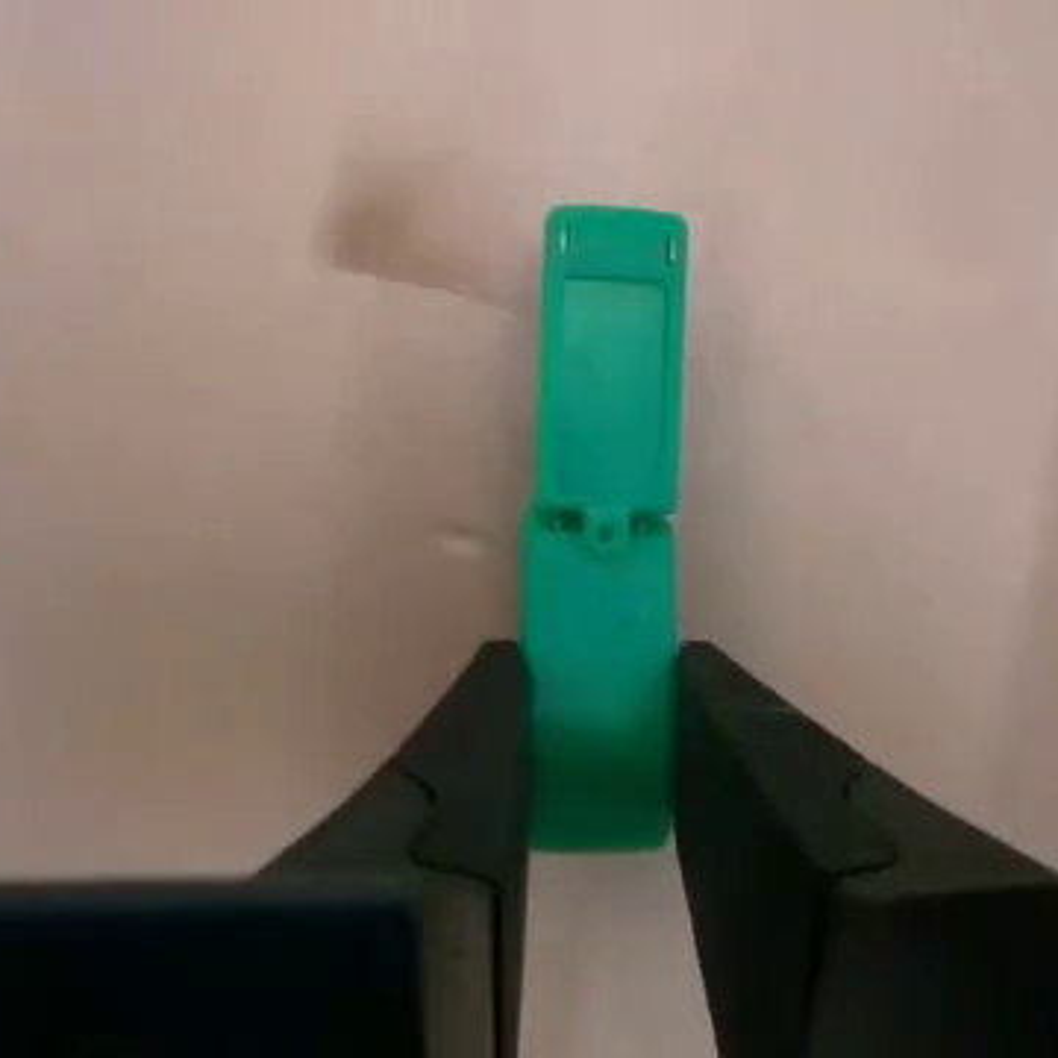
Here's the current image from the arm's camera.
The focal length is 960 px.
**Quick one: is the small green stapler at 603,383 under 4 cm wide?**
yes

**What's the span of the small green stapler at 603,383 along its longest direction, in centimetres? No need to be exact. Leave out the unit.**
7

